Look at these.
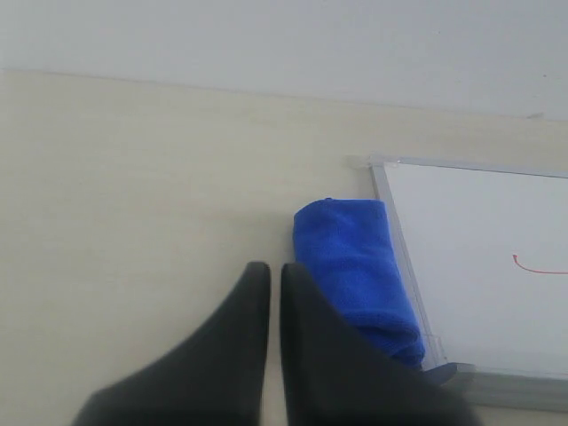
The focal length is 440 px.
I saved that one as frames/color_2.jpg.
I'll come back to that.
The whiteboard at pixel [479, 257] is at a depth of 0.409 metres.
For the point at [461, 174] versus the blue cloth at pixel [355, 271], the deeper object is the point at [461, 174].
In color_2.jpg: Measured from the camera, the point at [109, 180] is 0.454 metres away.
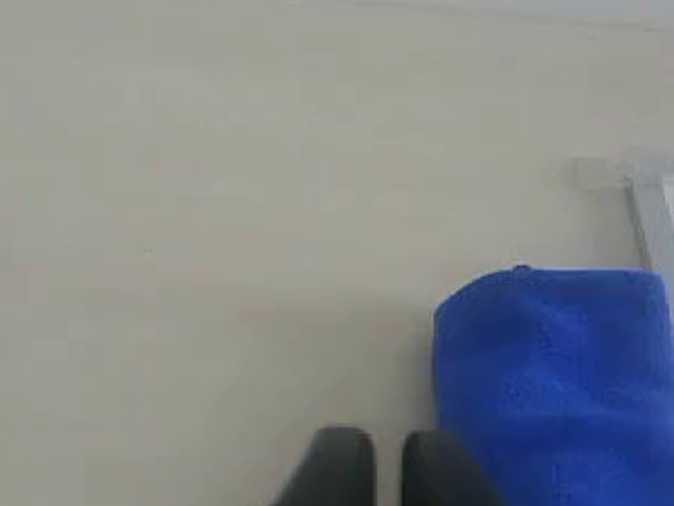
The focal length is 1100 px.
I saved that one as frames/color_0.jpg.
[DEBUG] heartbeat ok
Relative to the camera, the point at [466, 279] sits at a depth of 0.452 metres.
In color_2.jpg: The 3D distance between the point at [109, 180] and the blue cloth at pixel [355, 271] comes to 0.274 metres.
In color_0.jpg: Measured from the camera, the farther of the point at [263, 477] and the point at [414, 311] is the point at [414, 311].
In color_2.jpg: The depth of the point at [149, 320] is 0.319 metres.
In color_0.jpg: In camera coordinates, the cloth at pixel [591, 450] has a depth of 0.330 metres.
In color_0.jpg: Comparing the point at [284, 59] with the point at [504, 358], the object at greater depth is the point at [284, 59].
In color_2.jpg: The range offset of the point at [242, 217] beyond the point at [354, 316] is 0.135 metres.
